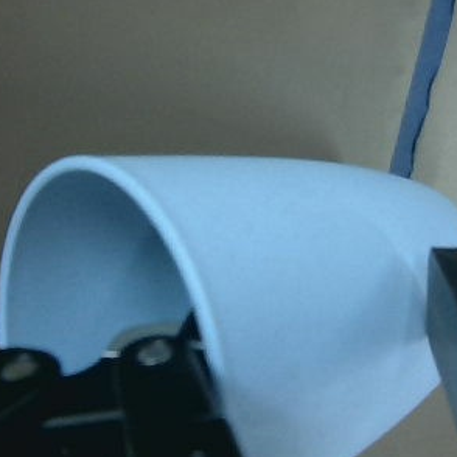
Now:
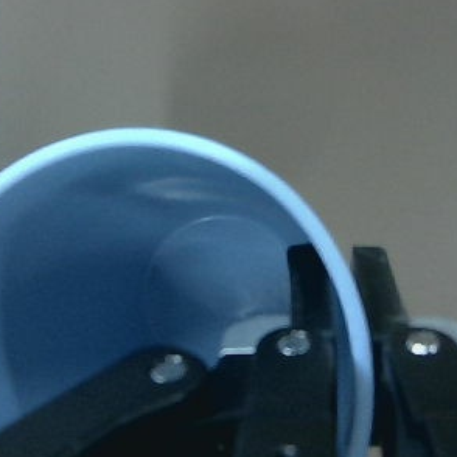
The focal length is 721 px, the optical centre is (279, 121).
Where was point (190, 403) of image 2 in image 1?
on the gripper
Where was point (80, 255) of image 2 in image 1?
out of view
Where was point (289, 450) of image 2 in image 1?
on the gripper
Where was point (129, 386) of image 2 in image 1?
on the gripper
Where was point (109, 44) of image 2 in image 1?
out of view
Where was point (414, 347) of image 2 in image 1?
on the gripper
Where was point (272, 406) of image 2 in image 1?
on the gripper
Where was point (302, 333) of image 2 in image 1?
on the gripper
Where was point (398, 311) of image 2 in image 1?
on the gripper
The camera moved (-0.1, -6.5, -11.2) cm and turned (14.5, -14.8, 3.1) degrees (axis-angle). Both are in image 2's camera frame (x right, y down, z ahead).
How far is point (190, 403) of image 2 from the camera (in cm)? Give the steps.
In image 1: it moves with the camera, so can't triangulate
Depth by eye: about 10.5 cm
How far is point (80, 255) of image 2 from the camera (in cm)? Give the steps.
In image 1: out of view, so can't triangulate
Depth by eye: about 19.5 cm
